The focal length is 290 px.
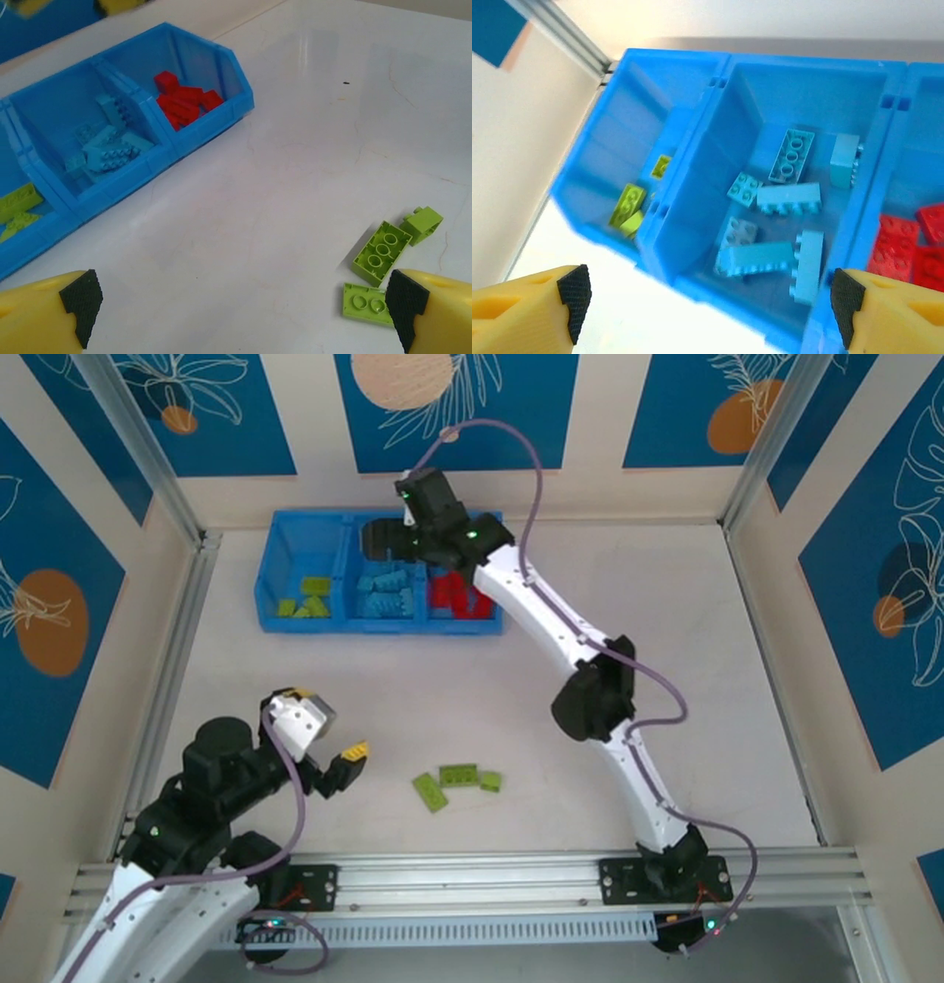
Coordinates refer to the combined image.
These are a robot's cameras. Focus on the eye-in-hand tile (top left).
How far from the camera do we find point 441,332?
0.070 m

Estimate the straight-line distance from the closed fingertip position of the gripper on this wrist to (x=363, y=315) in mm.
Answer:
232

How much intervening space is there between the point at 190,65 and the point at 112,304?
416 mm

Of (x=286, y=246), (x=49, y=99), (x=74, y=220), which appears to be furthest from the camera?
(x=49, y=99)

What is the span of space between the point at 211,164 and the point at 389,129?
0.272 meters

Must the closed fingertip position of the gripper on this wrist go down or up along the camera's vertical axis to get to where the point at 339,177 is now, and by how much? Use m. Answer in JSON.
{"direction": "up", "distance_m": 0.033}

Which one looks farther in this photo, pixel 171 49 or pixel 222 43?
pixel 222 43

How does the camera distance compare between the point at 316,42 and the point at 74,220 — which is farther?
the point at 316,42

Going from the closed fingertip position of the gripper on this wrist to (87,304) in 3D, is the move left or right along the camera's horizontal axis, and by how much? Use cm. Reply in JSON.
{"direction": "left", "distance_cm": 4.7}

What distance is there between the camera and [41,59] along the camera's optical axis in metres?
0.528

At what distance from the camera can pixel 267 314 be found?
0.959 feet

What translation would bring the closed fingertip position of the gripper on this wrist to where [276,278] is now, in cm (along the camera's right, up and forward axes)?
(4.2, -7.6, 22.1)

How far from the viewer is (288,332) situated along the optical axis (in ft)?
0.915

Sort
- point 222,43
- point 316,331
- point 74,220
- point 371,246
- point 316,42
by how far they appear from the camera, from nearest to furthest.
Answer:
point 316,331
point 371,246
point 74,220
point 316,42
point 222,43

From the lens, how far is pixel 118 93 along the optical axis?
435mm

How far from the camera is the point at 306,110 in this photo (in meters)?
0.487

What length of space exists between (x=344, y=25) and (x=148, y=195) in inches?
23.16

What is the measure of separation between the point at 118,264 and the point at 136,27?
19.81 inches

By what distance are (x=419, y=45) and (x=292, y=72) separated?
25.4cm

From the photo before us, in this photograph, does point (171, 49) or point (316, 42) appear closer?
point (171, 49)

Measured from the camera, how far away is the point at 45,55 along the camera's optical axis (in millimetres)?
529

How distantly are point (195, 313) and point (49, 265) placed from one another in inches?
8.24

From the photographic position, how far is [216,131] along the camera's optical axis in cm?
45.1

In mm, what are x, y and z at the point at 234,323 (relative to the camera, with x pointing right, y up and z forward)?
(-2, -148, 291)

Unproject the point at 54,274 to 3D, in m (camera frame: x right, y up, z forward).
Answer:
(-0.227, -0.121, 0.357)

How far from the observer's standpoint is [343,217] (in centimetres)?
35.0

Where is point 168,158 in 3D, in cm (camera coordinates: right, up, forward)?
(-9.6, 2.6, 41.3)
